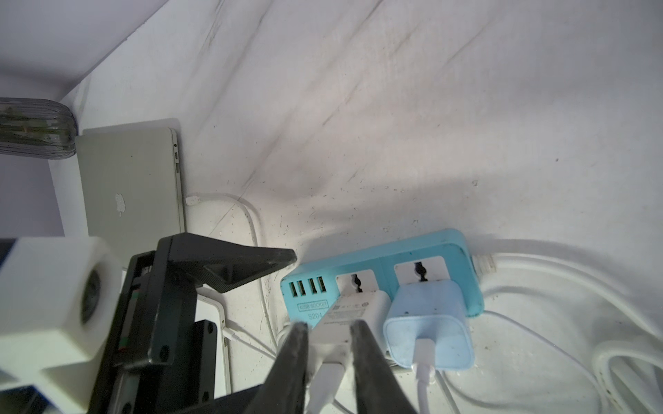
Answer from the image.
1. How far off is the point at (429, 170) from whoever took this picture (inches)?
Approximately 7.0 inches.
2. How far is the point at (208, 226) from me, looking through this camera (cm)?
That's 30.3 centimetres.
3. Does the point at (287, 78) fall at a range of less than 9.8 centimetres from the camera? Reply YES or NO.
NO
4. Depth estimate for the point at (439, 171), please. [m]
Somewhere near 0.174 metres.
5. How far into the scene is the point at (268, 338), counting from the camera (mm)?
Looks like 278 millimetres.
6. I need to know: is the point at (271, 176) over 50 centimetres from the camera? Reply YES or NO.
NO
